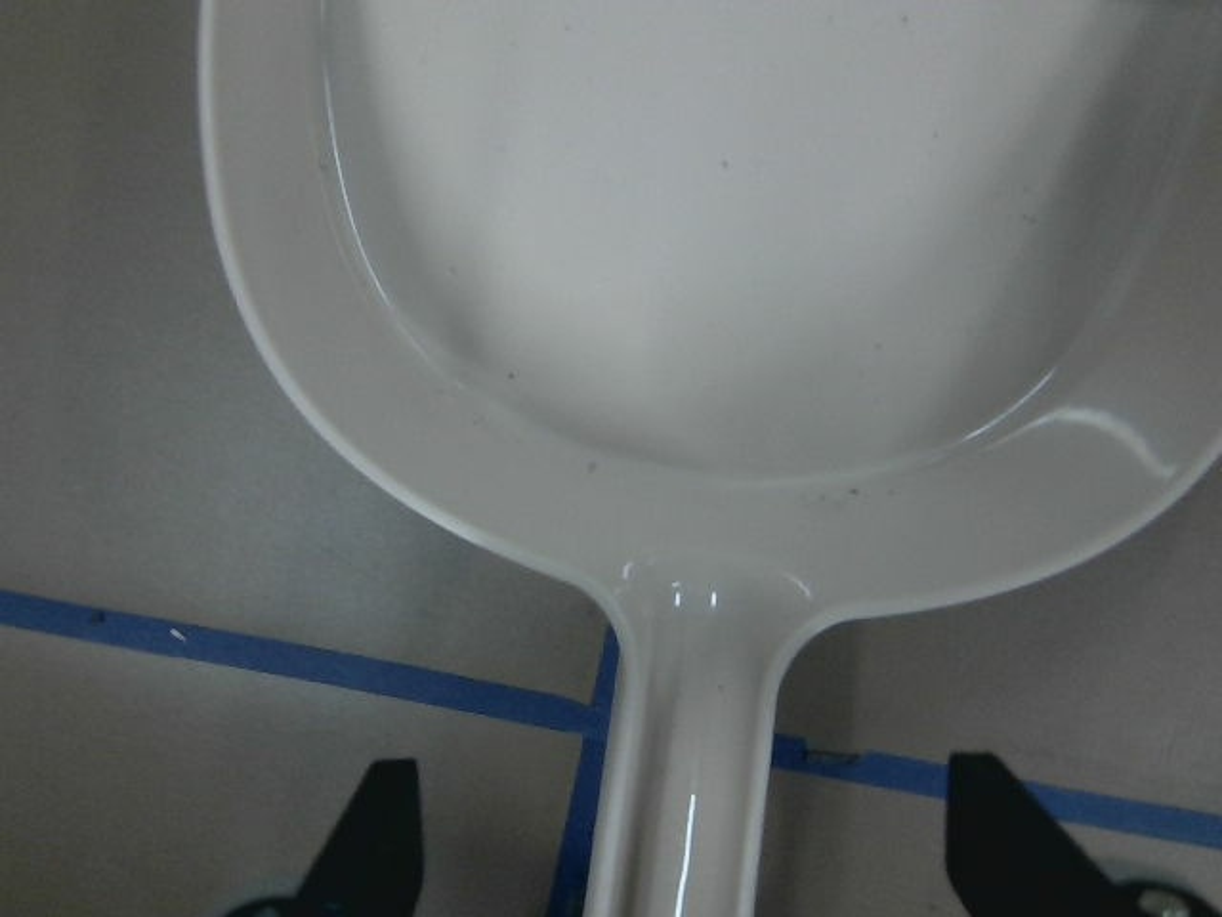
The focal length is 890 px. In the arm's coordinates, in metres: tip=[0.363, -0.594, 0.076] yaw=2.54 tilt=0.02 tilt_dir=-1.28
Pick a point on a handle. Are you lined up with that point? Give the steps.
Handle: at (707, 631)
Spot straight below the gripper: (679, 767)
Error right in the image ≈ 0.007 m
Error up in the image ≈ 0.024 m
Image right, in the arm's axes = (cos(yaw), sin(yaw)) = (cos(2.54), sin(2.54)) = (-0.824, 0.566)
Image up, in the arm's axes = (-sin(yaw), cos(yaw)) = (-0.566, -0.824)
Move = error right * image right + error up * image up = 0.007 * (-0.824, 0.566) + 0.024 * (-0.566, -0.824) = (-0.019, -0.016) m
Goal = tip + move = (0.363, -0.594) + (-0.019, -0.016) = (0.344, -0.610) m
Length of the move = sqrt((-0.019)^2 + (-0.016)^2) = 0.025 m
Lined up (within 0.02 m)? 0.025 >= 0.02, so no
